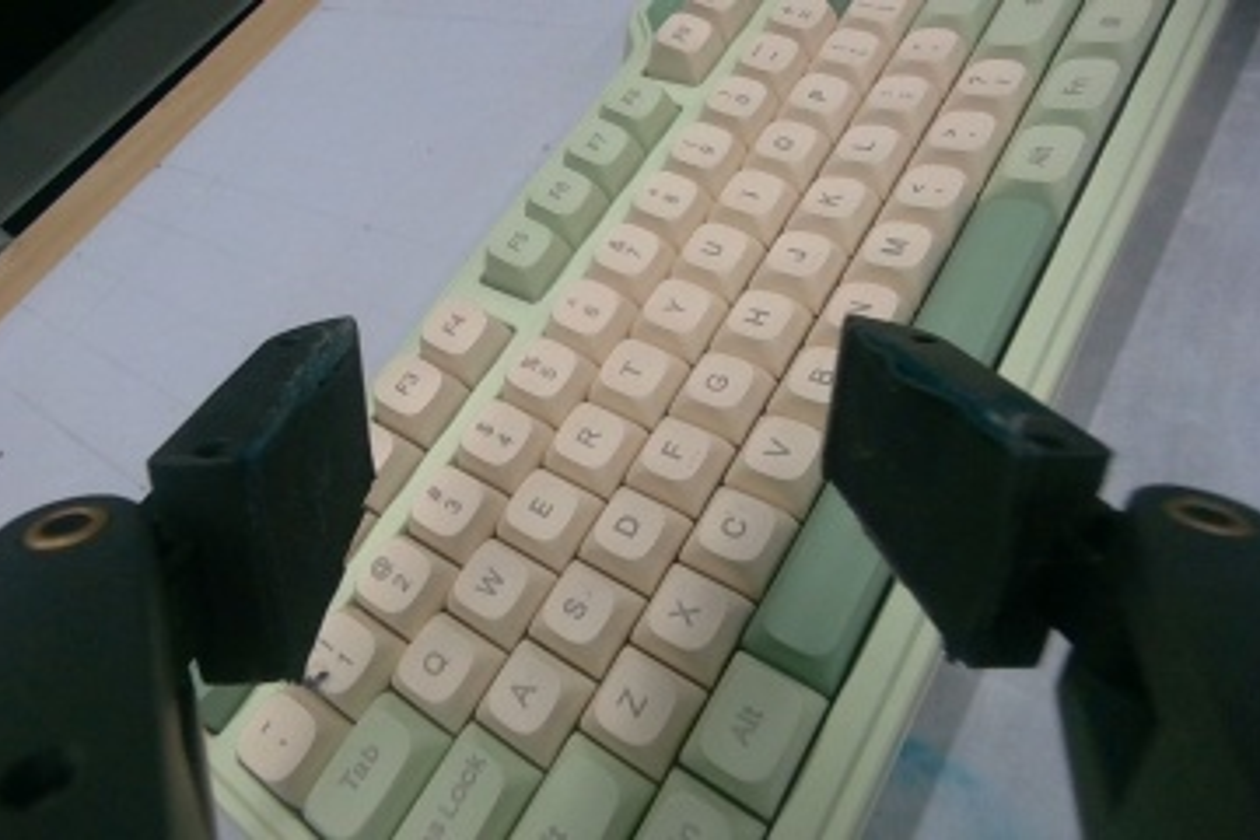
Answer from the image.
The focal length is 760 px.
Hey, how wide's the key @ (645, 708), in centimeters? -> 1.7 centimeters or so.
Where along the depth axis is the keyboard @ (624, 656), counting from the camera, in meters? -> The depth is 0.143 meters.
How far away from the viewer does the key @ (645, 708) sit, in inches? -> I'd say 5.3 inches.
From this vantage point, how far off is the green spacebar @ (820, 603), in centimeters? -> 13.6 centimeters or so.
